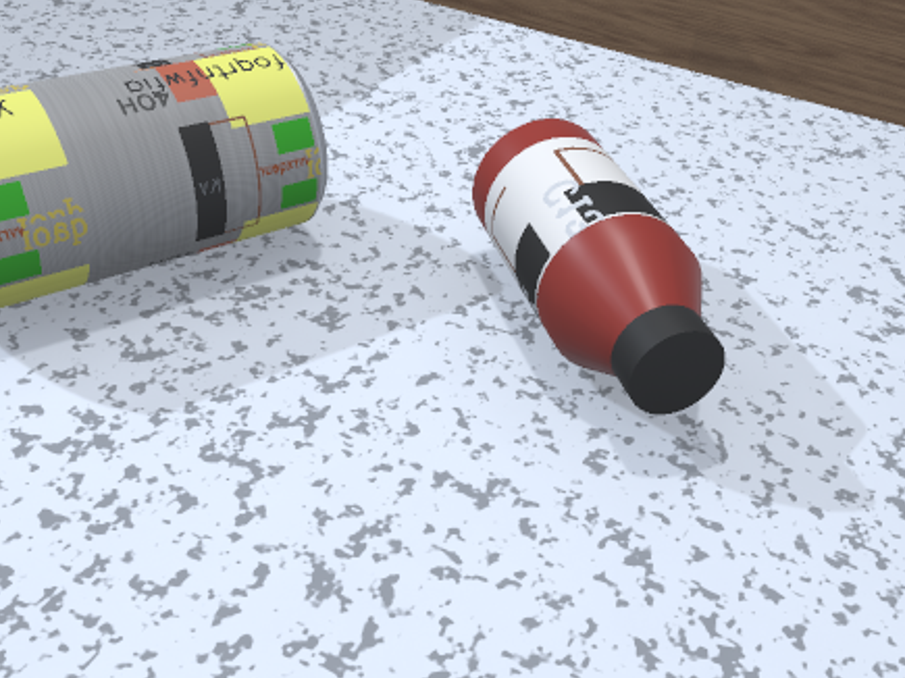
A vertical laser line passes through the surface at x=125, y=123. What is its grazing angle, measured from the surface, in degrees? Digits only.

53

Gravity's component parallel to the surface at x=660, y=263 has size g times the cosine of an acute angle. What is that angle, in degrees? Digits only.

59

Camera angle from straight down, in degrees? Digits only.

53

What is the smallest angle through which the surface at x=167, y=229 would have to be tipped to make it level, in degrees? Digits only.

78

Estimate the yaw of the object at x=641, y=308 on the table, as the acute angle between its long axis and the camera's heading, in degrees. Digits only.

19

